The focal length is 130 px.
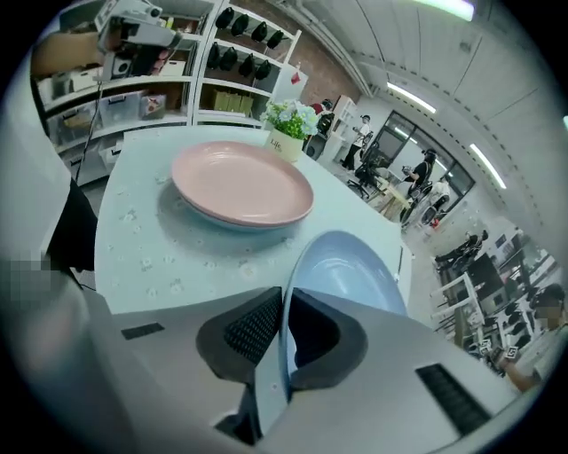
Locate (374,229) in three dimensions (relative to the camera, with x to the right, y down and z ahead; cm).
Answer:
(26.9, 1.9, 35.9)

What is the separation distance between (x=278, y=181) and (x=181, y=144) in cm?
28.3

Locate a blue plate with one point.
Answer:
[342, 267]

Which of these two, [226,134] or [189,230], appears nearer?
[189,230]

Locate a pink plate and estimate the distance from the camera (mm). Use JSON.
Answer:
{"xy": [241, 185], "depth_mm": 244}

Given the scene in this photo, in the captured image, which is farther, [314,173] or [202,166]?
[314,173]

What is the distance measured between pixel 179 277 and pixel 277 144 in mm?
425

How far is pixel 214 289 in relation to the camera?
13.0 cm

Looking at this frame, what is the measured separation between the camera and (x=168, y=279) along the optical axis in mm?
115

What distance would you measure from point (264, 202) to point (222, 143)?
175 mm

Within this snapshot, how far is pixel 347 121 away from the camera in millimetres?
3637

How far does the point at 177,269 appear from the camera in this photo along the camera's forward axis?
126mm

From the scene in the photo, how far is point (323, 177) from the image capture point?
1.496ft

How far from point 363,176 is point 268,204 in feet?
10.16

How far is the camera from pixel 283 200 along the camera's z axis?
0.854 feet

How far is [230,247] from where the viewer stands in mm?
168

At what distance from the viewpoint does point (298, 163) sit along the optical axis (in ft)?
1.49

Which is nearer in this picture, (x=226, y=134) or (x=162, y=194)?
(x=162, y=194)

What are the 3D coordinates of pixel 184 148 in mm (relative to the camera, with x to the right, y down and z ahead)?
(-255, -189, 271)
